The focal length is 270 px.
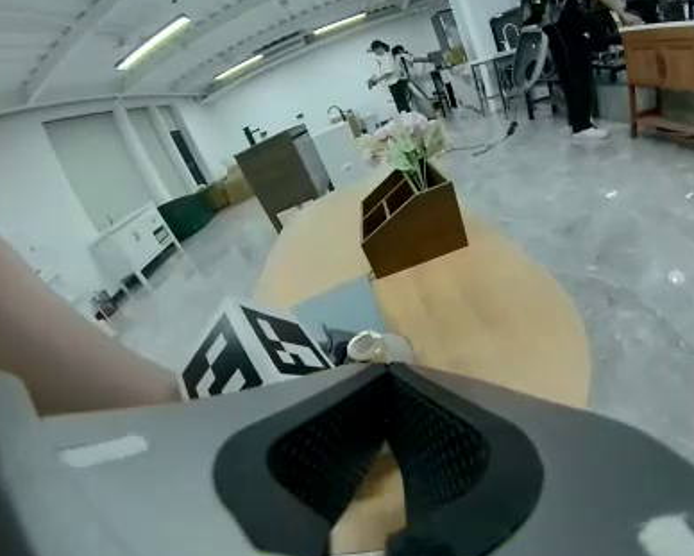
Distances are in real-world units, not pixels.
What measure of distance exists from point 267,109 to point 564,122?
4933 mm

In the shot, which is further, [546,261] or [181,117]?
[181,117]

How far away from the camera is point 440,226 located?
381mm

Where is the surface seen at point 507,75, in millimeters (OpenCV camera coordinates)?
(1848, -2356, 2271)

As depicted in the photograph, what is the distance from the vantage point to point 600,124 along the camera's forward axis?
53.11 inches

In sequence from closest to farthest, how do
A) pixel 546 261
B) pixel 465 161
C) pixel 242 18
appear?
pixel 546 261
pixel 465 161
pixel 242 18

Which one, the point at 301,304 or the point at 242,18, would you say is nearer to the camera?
the point at 301,304

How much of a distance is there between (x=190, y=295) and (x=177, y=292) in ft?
1.169

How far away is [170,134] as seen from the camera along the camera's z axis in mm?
4409

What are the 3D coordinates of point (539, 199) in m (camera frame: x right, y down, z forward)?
(0.950, -0.368, 1.092)

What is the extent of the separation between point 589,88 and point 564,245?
159.8cm

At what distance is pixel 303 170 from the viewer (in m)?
1.871

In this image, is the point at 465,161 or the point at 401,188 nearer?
the point at 401,188

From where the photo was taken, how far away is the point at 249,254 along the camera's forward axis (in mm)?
2235

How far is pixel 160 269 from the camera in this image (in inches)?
135.19

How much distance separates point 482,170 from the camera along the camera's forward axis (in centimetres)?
162.3

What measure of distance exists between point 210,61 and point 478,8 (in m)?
4.630

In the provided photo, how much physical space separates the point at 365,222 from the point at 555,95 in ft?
9.344

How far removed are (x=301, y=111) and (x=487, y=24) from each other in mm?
3530

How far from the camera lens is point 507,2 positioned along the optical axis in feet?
6.959

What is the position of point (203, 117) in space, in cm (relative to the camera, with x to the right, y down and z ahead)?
(-316.5, -324.1, 484.1)

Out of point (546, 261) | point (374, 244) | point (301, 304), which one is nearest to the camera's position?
point (374, 244)

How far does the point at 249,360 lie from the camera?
125 mm
